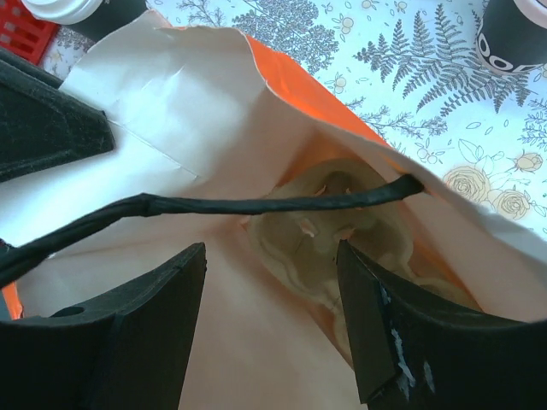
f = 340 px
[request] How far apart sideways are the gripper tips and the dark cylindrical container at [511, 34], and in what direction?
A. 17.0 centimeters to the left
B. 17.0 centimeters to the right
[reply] B. 17.0 centimeters to the right
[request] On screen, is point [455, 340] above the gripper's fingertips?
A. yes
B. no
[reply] B. no
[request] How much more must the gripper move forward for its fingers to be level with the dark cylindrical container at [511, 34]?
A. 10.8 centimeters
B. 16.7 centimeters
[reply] B. 16.7 centimeters
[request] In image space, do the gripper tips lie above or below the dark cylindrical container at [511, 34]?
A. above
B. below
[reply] B. below
